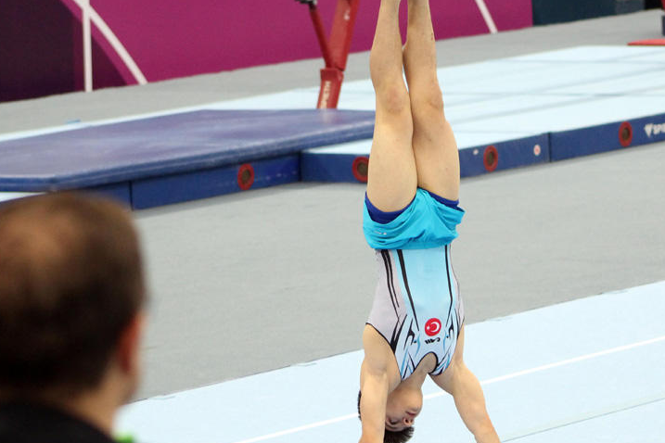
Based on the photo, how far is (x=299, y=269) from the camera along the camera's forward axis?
48.1 feet

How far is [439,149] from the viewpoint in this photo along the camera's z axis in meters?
8.49

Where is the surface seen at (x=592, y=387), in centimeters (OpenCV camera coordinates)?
(83, 53, 1023)

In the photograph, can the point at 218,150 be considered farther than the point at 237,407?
Yes

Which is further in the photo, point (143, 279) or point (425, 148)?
point (425, 148)

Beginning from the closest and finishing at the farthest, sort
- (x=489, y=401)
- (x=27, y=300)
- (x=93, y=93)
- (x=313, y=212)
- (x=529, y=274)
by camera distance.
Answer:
(x=27, y=300) → (x=489, y=401) → (x=529, y=274) → (x=313, y=212) → (x=93, y=93)

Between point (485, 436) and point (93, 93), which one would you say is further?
point (93, 93)

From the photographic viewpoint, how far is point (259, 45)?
34.0 metres

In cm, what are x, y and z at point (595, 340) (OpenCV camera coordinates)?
(94, 42, 1144)

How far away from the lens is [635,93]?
76.6ft

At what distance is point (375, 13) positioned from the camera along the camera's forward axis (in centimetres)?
3622

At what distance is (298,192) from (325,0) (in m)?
16.3

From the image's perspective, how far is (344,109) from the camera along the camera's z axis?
2264 cm

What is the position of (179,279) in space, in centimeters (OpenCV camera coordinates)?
(-69, 26, 1461)

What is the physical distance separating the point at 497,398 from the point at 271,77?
2140 cm

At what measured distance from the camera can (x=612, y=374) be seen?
10514mm

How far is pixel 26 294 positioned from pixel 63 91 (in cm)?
2838

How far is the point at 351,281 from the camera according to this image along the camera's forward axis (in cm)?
1401

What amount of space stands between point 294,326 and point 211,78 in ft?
64.7

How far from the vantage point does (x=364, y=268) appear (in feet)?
47.8

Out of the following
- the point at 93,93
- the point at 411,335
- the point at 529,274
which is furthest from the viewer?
the point at 93,93

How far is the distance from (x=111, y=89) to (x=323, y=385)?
68.2ft

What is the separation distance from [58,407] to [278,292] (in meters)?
11.0
